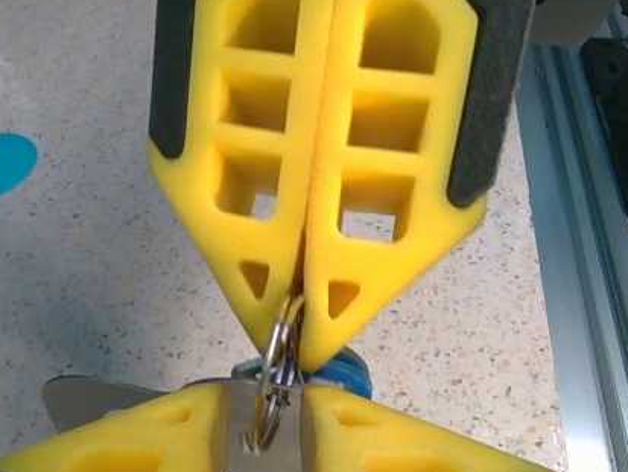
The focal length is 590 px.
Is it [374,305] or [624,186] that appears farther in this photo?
[624,186]

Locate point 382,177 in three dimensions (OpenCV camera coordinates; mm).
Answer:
(10, -8, 85)

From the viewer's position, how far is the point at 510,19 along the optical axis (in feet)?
0.254

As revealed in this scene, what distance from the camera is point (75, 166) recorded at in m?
0.412

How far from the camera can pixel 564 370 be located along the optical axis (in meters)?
0.315

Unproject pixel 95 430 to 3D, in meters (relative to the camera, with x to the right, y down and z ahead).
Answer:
(-0.028, 0.024, 0.074)

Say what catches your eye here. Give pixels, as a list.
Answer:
- keyring [283, 344]

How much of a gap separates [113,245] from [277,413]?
29.1 centimetres

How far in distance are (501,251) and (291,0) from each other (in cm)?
29.7

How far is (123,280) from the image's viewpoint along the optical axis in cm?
34.4

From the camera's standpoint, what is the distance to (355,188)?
0.296 feet

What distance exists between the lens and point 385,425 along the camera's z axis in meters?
0.079

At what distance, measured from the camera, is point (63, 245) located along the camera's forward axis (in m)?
0.361

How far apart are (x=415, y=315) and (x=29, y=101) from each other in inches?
14.07

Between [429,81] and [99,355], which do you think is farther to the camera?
[99,355]

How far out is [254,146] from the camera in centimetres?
8.4

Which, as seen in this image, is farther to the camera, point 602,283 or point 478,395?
point 602,283
